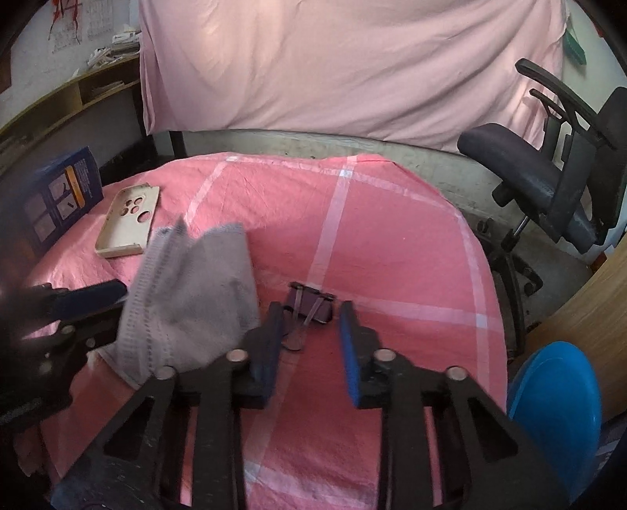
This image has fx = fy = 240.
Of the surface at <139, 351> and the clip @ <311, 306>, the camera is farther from the clip @ <311, 306>.
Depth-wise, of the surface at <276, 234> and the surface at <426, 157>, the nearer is the surface at <276, 234>.
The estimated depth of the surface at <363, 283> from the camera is 5.1 inches.
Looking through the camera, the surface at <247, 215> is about 6.3 inches away.
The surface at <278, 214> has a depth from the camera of 6.3 inches.
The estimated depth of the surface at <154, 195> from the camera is 7.0 inches.
